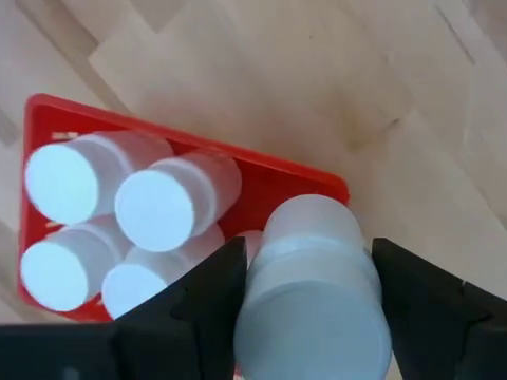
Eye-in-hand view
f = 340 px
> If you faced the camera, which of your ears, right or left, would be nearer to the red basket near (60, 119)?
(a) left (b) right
(b)
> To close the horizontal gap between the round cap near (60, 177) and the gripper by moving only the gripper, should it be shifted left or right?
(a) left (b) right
(a)
